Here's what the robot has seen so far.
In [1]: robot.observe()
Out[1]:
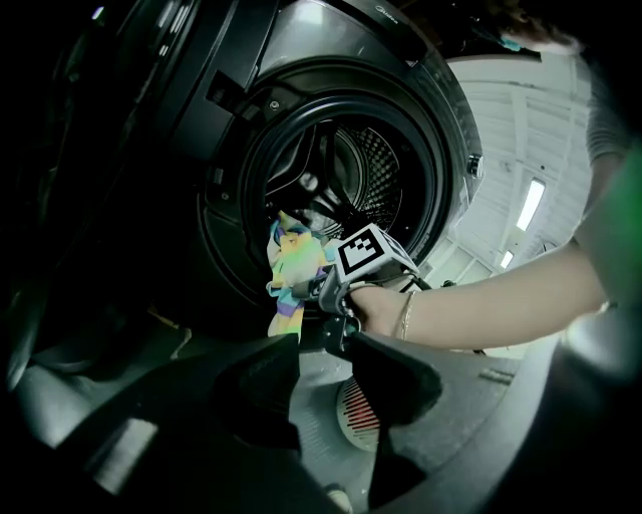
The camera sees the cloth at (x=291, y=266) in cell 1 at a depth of 260 millimeters.
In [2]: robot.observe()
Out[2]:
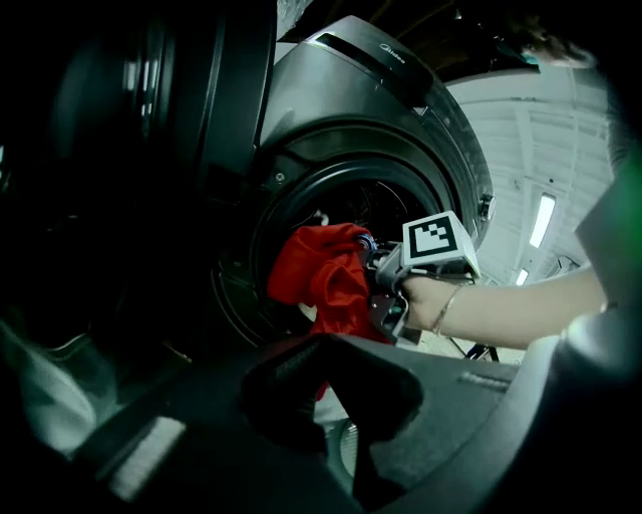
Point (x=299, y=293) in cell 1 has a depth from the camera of 224 millimeters.
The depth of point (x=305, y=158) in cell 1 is 520 millimeters.
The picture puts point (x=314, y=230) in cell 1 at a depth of 734 millimeters.
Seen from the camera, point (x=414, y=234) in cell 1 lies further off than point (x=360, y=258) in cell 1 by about 155 millimeters.
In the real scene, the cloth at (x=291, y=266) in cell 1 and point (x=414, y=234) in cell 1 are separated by 288 millimeters, point to point.
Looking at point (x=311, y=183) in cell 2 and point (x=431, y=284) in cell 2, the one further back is point (x=311, y=183) in cell 2.
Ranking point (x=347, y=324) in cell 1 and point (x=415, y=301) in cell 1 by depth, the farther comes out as point (x=347, y=324) in cell 1.
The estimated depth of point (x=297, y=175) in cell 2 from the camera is 176 millimeters.
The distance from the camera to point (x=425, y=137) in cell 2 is 165 millimeters.
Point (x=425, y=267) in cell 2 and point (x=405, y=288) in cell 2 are 35 millimeters apart.
